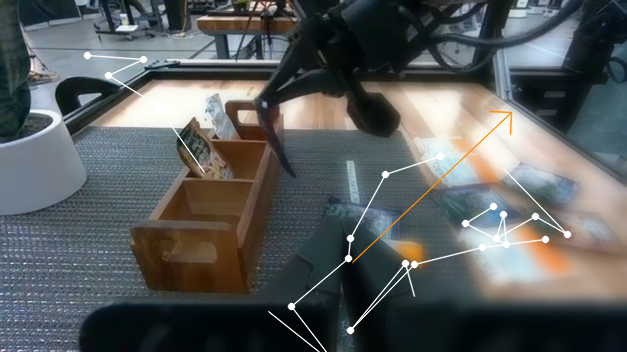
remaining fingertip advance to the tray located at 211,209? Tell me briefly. Estimated 18.0 cm.
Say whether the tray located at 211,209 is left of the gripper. yes
